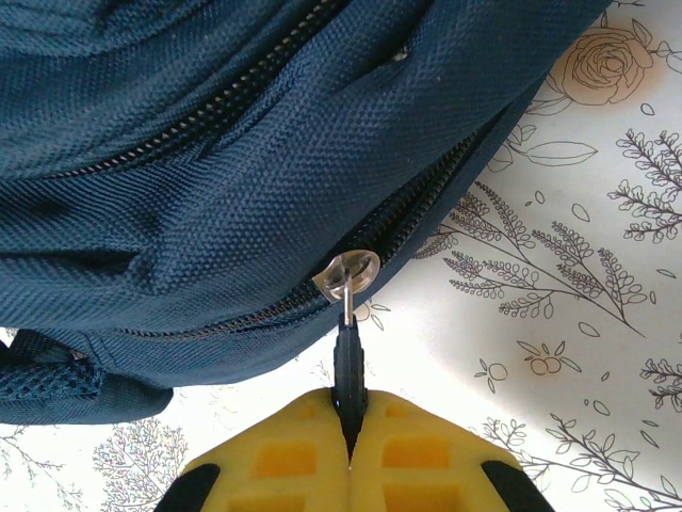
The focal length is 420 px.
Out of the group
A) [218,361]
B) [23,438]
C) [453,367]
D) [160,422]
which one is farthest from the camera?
[23,438]

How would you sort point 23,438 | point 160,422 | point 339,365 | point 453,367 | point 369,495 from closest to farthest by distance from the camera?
1. point 369,495
2. point 339,365
3. point 453,367
4. point 160,422
5. point 23,438

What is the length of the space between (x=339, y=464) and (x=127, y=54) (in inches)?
2.95

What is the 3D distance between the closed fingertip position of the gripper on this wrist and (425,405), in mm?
60

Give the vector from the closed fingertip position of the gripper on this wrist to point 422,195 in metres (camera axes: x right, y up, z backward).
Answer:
(0.017, 0.050, -0.004)

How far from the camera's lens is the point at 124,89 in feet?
0.221

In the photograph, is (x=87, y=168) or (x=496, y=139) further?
(x=496, y=139)

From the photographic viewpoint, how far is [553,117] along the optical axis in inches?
5.40

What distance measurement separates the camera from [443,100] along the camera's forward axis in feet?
0.226

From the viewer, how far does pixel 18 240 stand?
6.9 cm

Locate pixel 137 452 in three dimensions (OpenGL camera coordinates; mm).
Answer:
(-93, -89, -186)

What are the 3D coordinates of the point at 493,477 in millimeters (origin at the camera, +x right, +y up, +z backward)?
(21, -32, -59)

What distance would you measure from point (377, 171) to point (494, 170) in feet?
0.284

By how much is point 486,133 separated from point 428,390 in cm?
8.7

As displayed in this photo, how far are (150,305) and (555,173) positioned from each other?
126 mm

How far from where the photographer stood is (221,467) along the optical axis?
6.3cm

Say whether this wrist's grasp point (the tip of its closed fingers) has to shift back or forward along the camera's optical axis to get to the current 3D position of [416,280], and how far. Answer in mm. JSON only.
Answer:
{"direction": "forward", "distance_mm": 55}

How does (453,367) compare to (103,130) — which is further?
(453,367)

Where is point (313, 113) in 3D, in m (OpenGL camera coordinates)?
(-0.005, 0.022, -0.065)

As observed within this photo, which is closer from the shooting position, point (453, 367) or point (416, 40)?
point (416, 40)

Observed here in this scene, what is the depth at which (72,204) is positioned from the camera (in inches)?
2.85

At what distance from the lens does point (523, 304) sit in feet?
0.445

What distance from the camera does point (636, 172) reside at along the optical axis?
12.7 cm

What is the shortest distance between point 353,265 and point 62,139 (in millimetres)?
58

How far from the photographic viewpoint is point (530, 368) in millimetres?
133

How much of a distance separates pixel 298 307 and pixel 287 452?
0.034m

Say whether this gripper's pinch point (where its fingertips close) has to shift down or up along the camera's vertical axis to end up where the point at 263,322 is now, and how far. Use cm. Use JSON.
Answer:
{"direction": "up", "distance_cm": 2.0}
